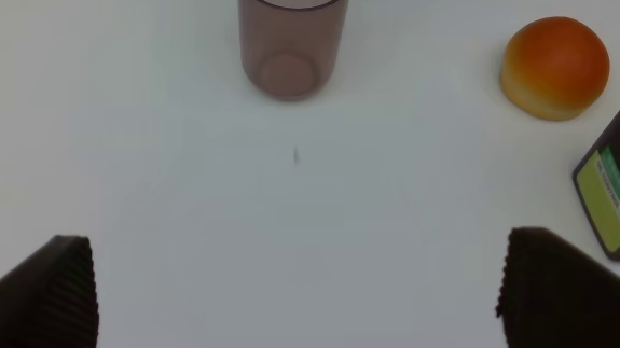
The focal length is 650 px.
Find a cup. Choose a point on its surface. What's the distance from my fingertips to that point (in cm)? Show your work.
Where the fingertips would meet: pixel (298, 253), depth ~ 12.4 cm
Cup: pixel (293, 13), depth ~ 35.2 cm
Forward = object depth - fingertip depth = 35.2 - 12.4 = 22.8 cm
Right of the fingertips ~ 0.4 cm
Down from the fingertips ~ -7.4 cm
Distance = sqrt(forward**2 + right**2 + down**2) = sqrt(22.8**2 + 0.4**2 + (-7.4)**2) = 24.0 cm
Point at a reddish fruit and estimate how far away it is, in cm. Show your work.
Position in the image: (554, 69)
Edge pixels: (516, 106), (592, 30)
Apparent size = sqrt((592 - 516)**2 + (106 - 30)**2) = 107 px
True size ~ 6.6 cm
Depth = focal length * true size / apparent size = 650 * 6.6 / 107 = 40.1 cm
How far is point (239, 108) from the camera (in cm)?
42.9
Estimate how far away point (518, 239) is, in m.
0.115
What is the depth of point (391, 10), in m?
0.491
